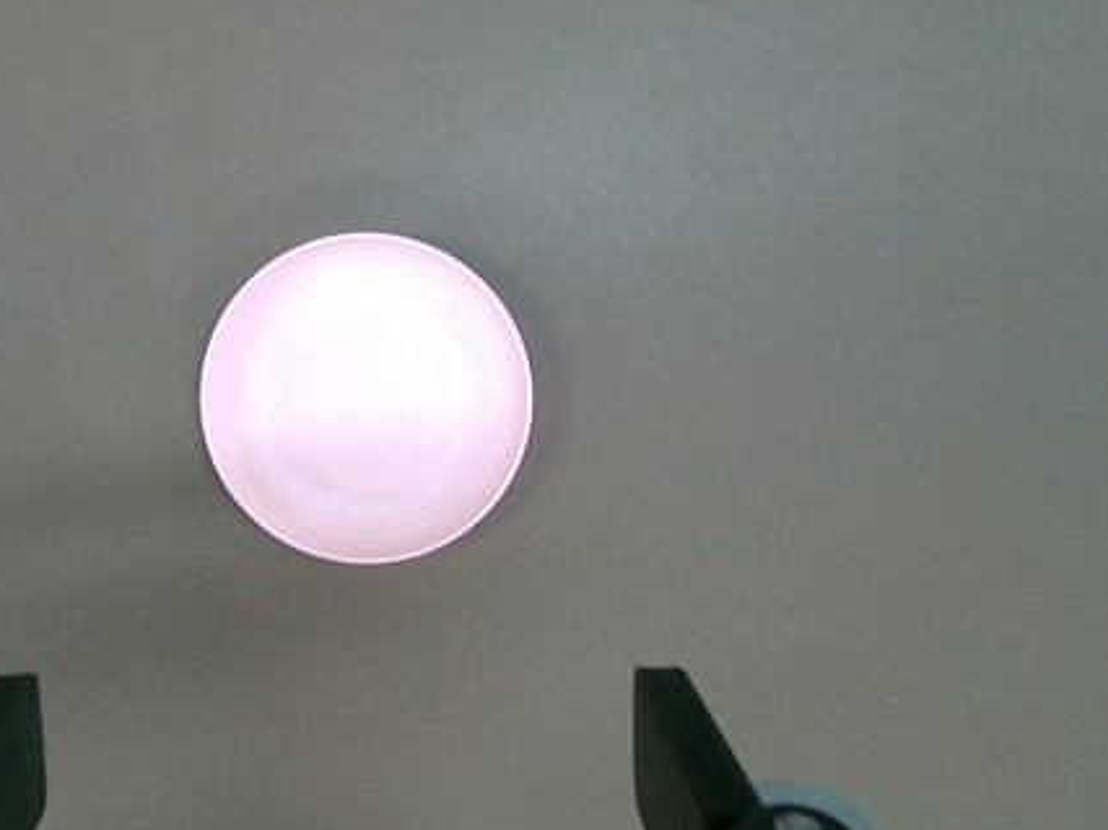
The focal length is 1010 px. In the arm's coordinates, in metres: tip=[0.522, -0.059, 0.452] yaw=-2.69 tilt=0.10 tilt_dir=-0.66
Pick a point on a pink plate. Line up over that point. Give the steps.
Pink plate: at (367, 400)
Going straight down, the gripper lands at: (413, 399)
Gap right in the image ~ -0.028 m
Gap up in the image ~ -0.001 m
Image right, in the arm's axes = (cos(yaw), sin(yaw)) = (cos(-2.69), sin(-2.69)) = (-0.900, -0.436)
Image up, in the arm's axes = (-sin(yaw), cos(yaw)) = (0.436, -0.900)
Move = gap right * image right + gap up * image up = -0.028 * (-0.900, -0.436) + (-0.001) * (0.436, -0.900) = (0.025, 0.013) m
Target = tip + move = (0.522, -0.059) + (0.025, 0.013) = (0.547, -0.046) m
Length of the move = sqrt(0.025**2 + 0.013**2) = 0.028 m
Lined up to begin with (within 0.02 m)? 0.028 >= 0.02, so no
